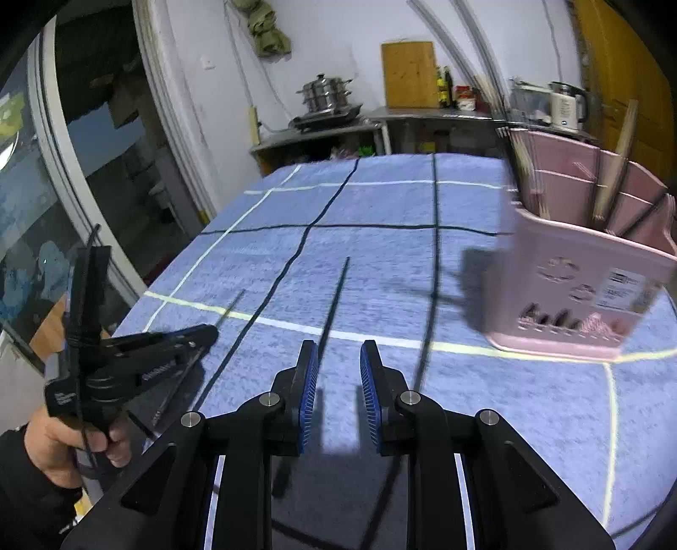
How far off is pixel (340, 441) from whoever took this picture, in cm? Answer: 14.6 centimetres
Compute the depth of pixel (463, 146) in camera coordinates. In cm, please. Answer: 118.6 centimetres
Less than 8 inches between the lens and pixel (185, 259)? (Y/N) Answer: N
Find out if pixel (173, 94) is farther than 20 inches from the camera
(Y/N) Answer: Y
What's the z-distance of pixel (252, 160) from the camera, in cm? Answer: 128.8 centimetres
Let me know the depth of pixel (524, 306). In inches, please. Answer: 5.4 inches
